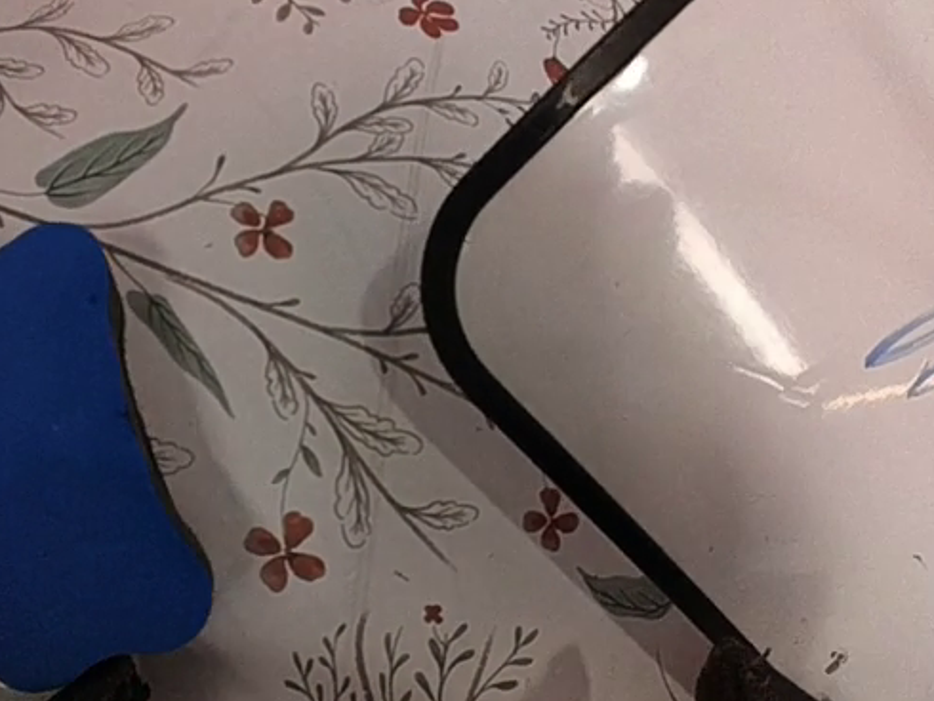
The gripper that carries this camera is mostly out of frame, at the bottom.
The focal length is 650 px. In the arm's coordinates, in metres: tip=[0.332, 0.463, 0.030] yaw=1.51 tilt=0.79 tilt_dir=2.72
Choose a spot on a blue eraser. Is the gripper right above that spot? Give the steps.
Blue eraser: pixel (86, 570)
Where the gripper would land: (385, 670)
Error right in the picture ≈ -0.050 m
Error up in the picture ≈ 0.019 m
Picture right, in the arm's axes = (cos(yaw), sin(yaw)) = (cos(1.51), sin(1.51)) = (0.061, 0.998)
Picture up, in the arm's axes = (-sin(yaw), cos(yaw)) = (-0.998, 0.061)
Move = error right × picture right + error up × picture up = -0.050 × (0.061, 0.998) + 0.019 × (-0.998, 0.061) = (-0.022, -0.049) m
Target = tip + move = (0.332, 0.463) + (-0.022, -0.049) = (0.310, 0.414) m
Length of the move = √((-0.022)² + (-0.049)²) = 0.054 m
Lined up (within 0.02 m)? 0.054 ≥ 0.02, so no
